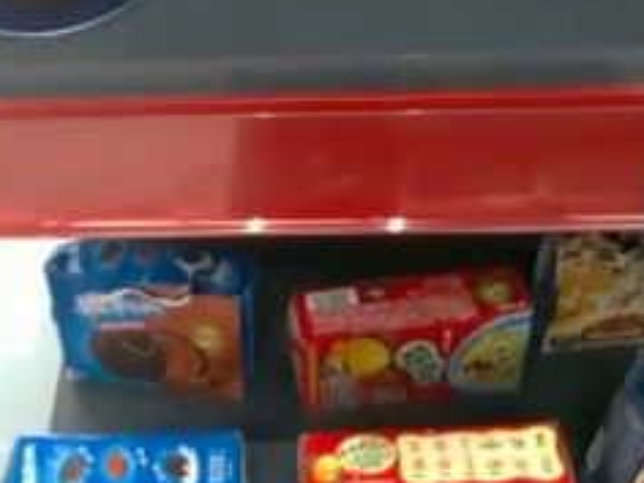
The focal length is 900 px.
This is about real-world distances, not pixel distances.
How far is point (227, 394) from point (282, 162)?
35.6 centimetres

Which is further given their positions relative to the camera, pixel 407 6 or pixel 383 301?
pixel 383 301

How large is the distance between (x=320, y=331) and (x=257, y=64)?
0.990 ft

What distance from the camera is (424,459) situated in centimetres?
48.6

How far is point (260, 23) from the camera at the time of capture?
248 millimetres

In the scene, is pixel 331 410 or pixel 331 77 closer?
pixel 331 77

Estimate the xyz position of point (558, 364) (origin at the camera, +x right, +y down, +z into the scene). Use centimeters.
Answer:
(14.9, 7.8, 58.7)

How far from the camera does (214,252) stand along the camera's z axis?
53.2 cm

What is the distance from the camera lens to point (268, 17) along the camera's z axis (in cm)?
25.0

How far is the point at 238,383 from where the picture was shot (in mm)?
572

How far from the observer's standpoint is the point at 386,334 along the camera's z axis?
52.6 centimetres

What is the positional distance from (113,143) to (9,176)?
32mm

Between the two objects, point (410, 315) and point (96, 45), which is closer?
point (96, 45)

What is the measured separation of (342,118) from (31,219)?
94 mm

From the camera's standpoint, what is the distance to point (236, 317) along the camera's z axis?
53.7 centimetres

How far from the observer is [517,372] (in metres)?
0.562

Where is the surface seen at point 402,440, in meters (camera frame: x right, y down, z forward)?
(0.043, 0.109, 0.494)

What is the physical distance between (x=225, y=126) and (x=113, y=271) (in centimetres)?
30.9

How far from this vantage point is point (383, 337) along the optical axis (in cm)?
52.8

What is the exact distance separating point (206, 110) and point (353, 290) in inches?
12.09

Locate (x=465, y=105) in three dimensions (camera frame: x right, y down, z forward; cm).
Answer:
(3.7, -3.6, 24.2)
